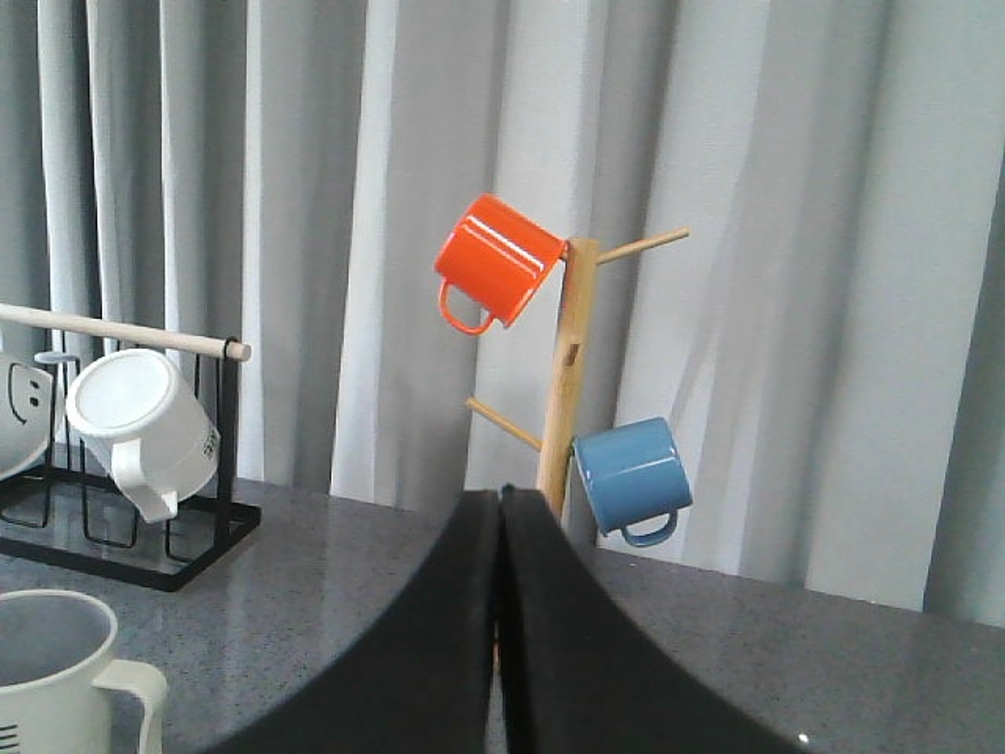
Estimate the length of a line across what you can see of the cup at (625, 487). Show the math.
Real size ≈ 6.7 cm
Endpoints: (589, 499), (682, 470)
Size in pixels = sqrt((682 - 589)^2 + (499 - 470)^2) = 97 px
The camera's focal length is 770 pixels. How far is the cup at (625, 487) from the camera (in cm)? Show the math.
Distance from the camera = focal length * real size / size in pixels = 770 * 6.7 / 97 = 53.2 cm
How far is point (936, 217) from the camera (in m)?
0.597
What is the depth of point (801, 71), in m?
0.607
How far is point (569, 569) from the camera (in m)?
0.088
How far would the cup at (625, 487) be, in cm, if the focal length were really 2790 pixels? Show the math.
Distance from the camera = focal length * real size / size in pixels = 2790 * 6.7 / 97 = 192.7 cm
